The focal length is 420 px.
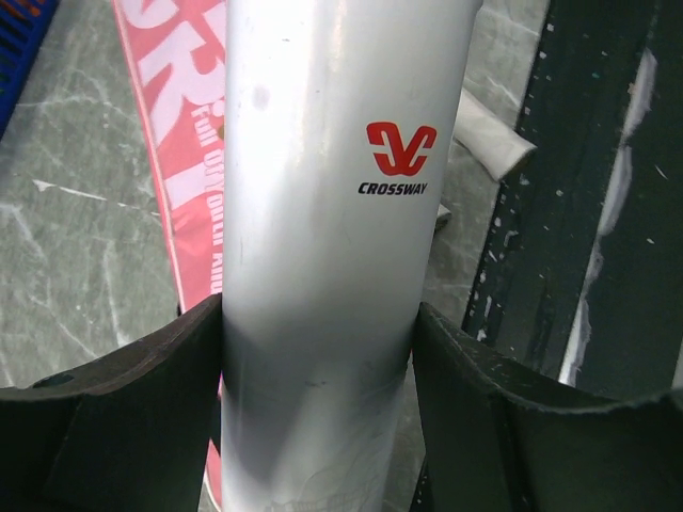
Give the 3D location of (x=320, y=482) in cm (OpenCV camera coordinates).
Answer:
(-0.6, 6.9, 12.7)

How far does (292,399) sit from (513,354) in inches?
7.61

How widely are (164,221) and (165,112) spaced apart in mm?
91

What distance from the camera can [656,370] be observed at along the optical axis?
23.8 cm

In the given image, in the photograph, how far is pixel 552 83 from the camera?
11.03 inches

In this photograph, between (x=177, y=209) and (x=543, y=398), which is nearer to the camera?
(x=543, y=398)

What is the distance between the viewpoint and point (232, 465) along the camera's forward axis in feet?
0.446

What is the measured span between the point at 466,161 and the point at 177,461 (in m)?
0.259

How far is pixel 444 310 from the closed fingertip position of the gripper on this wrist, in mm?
153

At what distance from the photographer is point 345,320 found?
0.358 ft

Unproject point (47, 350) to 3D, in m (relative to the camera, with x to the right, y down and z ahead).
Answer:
(-0.268, 0.084, 0.378)

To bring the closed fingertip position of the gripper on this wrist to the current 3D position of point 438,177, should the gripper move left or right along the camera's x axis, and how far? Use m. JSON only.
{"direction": "right", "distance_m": 0.032}

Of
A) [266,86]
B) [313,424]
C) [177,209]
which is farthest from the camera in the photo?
[177,209]

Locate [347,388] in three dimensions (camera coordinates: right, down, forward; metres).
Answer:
(0.002, 0.036, 0.117)

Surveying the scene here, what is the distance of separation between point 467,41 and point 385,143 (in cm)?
3.6

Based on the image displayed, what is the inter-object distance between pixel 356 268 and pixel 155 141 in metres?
0.311

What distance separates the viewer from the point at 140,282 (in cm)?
35.8

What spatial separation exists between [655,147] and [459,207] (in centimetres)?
12.2

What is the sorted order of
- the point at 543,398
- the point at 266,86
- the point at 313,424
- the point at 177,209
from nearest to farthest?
the point at 543,398 → the point at 266,86 → the point at 313,424 → the point at 177,209

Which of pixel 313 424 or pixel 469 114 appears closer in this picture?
pixel 313 424

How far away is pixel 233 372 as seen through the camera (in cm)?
12.4

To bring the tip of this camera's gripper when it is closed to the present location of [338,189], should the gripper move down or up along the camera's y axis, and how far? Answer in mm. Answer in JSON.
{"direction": "up", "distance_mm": 34}

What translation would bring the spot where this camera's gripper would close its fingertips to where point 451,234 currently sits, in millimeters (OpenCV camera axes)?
(83, -35, 138)

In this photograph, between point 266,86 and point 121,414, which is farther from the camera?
point 266,86

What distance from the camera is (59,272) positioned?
0.387 metres

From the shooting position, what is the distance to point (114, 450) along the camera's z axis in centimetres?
6.9

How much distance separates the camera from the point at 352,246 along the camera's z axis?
10.3cm
